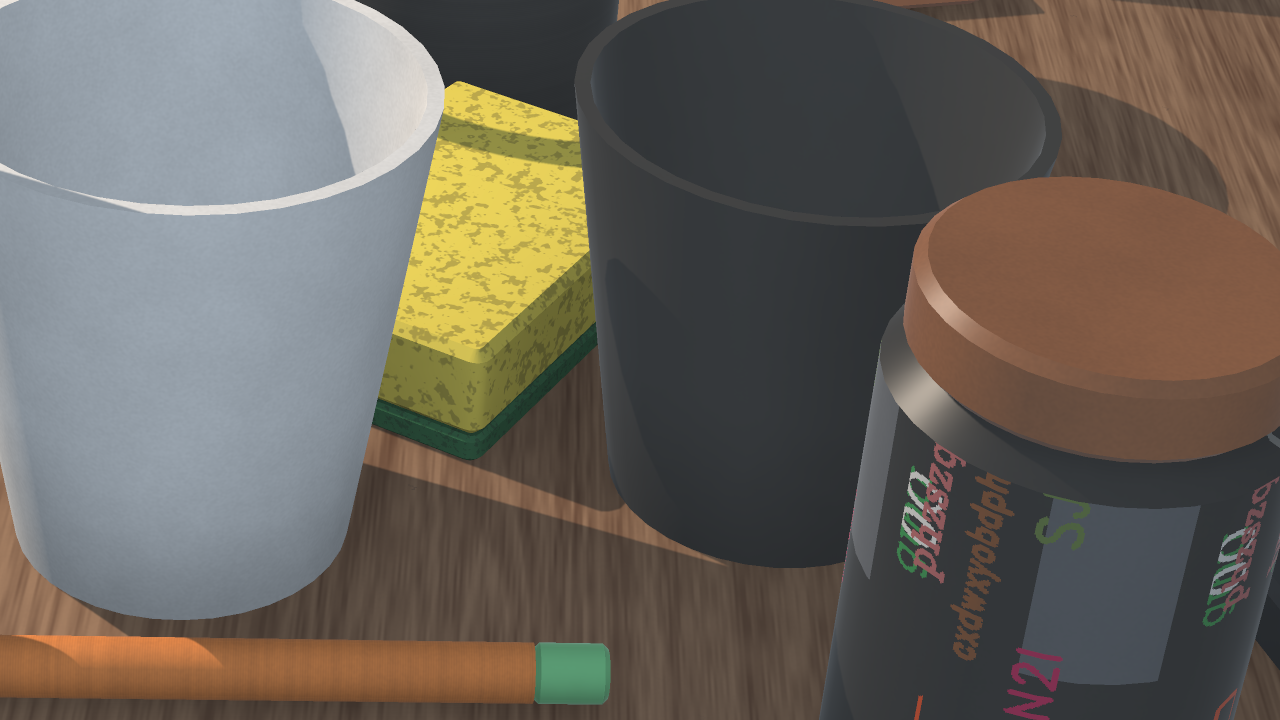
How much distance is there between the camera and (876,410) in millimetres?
465

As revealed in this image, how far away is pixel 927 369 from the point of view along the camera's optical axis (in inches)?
17.68

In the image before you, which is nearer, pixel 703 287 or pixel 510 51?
pixel 703 287

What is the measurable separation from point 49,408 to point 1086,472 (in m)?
0.183

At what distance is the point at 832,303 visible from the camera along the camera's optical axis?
51.7 cm

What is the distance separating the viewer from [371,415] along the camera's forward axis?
21.19 inches

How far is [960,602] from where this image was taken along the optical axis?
455 mm

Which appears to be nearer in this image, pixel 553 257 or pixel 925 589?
pixel 925 589

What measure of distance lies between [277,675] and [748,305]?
0.346ft

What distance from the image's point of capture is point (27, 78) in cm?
53.4

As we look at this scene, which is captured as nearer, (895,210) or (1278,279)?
(1278,279)

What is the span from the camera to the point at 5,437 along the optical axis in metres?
0.524

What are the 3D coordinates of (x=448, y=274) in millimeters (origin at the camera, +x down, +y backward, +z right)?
(-17, -591, -39)

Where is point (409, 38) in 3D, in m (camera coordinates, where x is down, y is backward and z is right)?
(-0.058, -0.528, -0.042)

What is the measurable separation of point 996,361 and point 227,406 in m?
0.140

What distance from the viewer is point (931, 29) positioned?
0.573 metres

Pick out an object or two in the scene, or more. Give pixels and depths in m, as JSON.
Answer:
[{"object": "jar", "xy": [1066, 465], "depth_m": 0.438}]

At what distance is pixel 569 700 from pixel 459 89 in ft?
0.610
